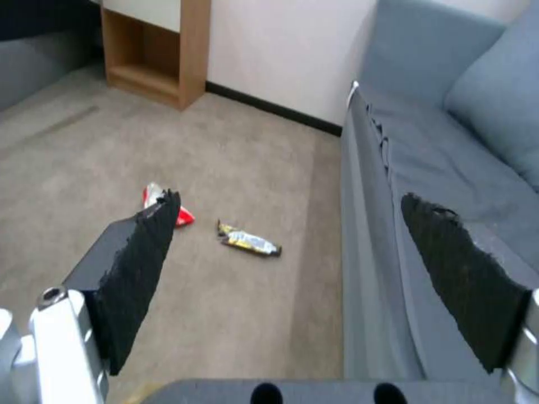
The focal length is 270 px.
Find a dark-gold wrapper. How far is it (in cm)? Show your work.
Pixel: (250, 241)
Edge pixels: (218, 230), (279, 255)
Size in pixels = sqrt((279 - 218)**2 + (255 - 230)**2) = 66 px
Actual size ~ 19.0 cm
Distance from the camera = focal length * actual size / size in pixels = 270 * 19.0 / 66 = 77.7 cm
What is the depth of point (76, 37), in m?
1.33
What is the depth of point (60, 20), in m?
1.14
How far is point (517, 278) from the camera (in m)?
0.07
